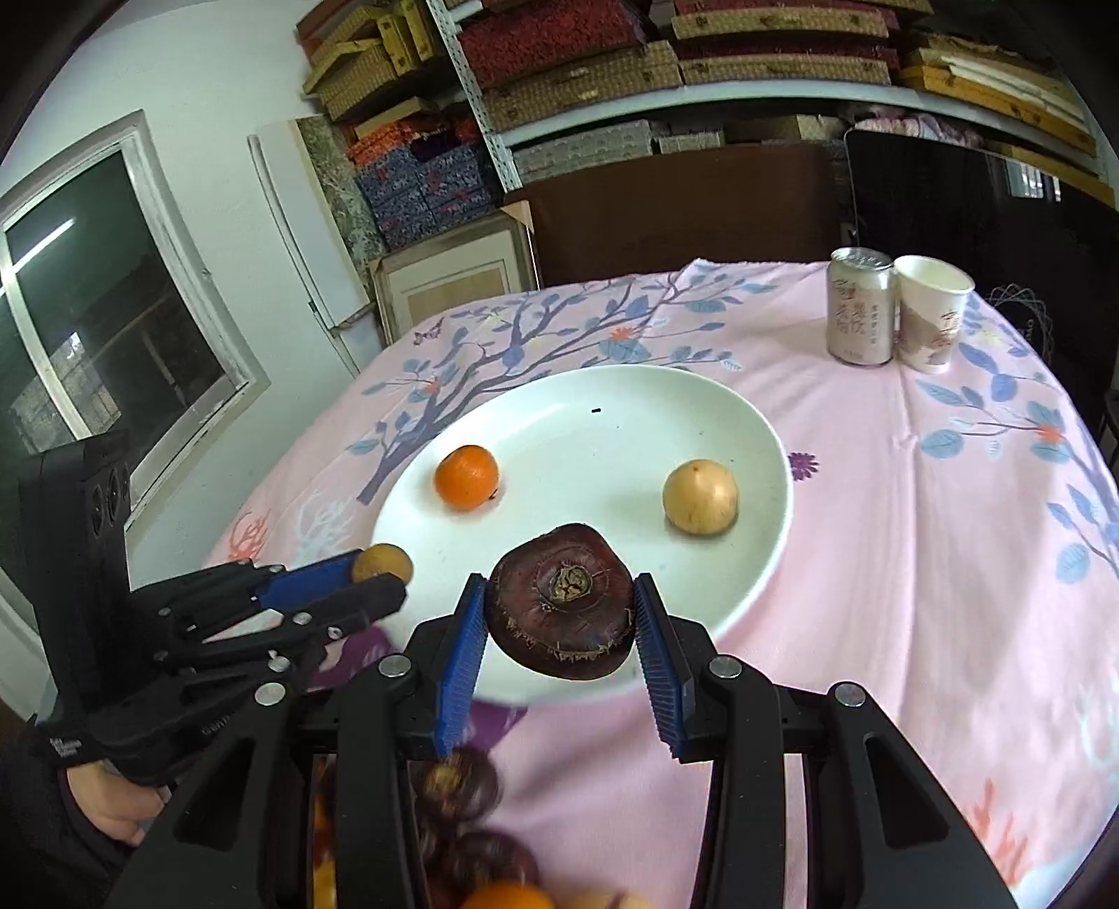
Q1. Passing an item from the spot of the pale yellow fruit at [700, 497] to the spot of the small dull-yellow fruit at [382, 561], which image direction does it move: left or right?
[1] right [2] left
A1. [2] left

Q2. Under the convention that brightness falls off with distance from the lens in a depth image, which object shows up more brightly, the small dull-yellow fruit at [382, 561] or the orange tangerine at [467, 476]?
[1] the small dull-yellow fruit [2] the orange tangerine
A2. [1] the small dull-yellow fruit

Q3. For the longest reach from an image edge to the small dull-yellow fruit at [382, 561], should the arm enter from the right or left edge?
[1] left [2] right
A3. [2] right

Q4. Imagine showing someone this image flipped left-to-right; which object would they see farther right, the orange tangerine at [467, 476] or the pale yellow fruit at [700, 497]?
[1] the orange tangerine [2] the pale yellow fruit
A4. [1] the orange tangerine

